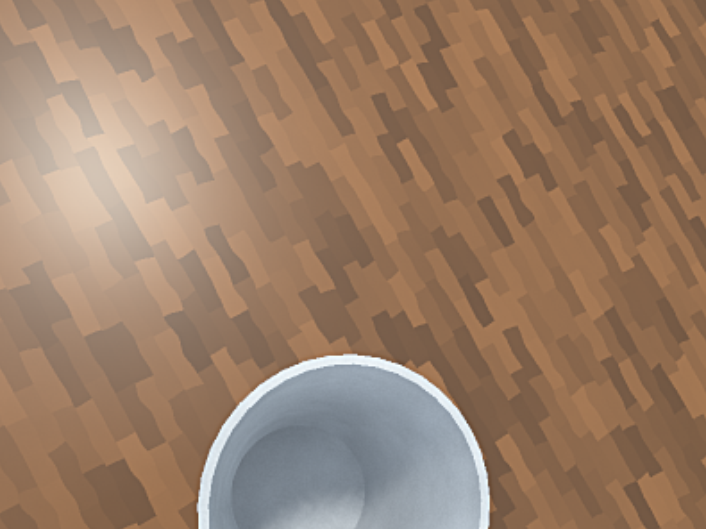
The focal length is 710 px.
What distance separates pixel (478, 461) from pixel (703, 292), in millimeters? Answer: 229 mm
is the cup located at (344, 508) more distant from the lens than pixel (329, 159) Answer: no
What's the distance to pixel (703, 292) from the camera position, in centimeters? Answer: 38.5 cm
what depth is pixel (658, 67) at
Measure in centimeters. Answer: 41.9 cm
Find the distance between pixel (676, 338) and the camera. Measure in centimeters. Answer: 37.2 cm
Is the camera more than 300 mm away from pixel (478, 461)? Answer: no
